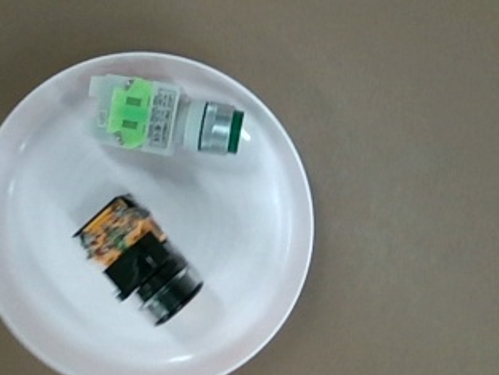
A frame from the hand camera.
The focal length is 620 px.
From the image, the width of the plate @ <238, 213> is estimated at 0.187 meters.
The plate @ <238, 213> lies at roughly 0.340 meters from the camera.
